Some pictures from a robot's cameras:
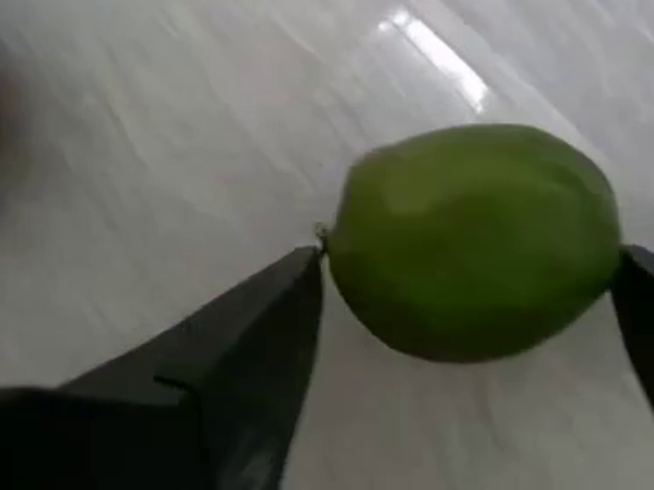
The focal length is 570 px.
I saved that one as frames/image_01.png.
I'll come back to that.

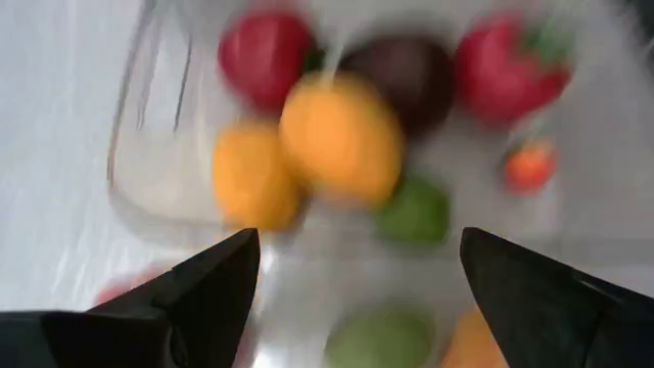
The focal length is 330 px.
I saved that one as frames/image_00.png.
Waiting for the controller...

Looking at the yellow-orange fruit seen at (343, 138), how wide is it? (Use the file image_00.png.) 7.1 cm
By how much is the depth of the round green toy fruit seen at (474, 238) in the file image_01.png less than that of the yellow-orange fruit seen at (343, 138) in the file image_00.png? 7.6 cm
